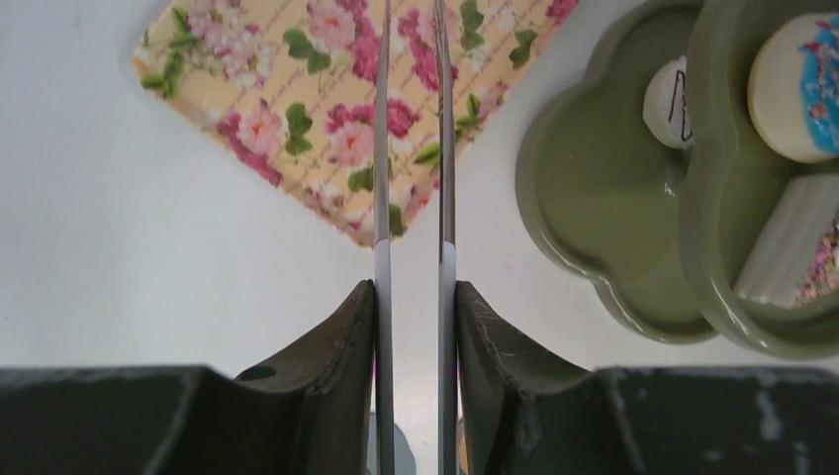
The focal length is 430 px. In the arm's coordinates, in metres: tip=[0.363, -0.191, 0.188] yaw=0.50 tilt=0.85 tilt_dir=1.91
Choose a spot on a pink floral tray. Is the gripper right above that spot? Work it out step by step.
Pink floral tray: pixel (260, 66)
Where the gripper would land: (378, 251)
Error right in the image ≈ -0.082 m
Error up in the image ≈ 0.132 m
Image right, in the arm's axes = (cos(yaw), sin(yaw)) = (cos(0.50), sin(0.50)) = (0.878, 0.479)
Image up, in the arm's axes = (-sin(yaw), cos(yaw)) = (-0.479, 0.878)
Move = error right × image right + error up × image up = -0.082 × (0.878, 0.479) + 0.132 × (-0.479, 0.878) = (-0.135, 0.077) m
Target = tip + move = (0.363, -0.191) + (-0.135, 0.077) = (0.228, -0.114) m
Length of the move = √((-0.135)² + 0.077²) = 0.155 m
Lined up (within 0.02 m)? 0.155 ≥ 0.02, so no
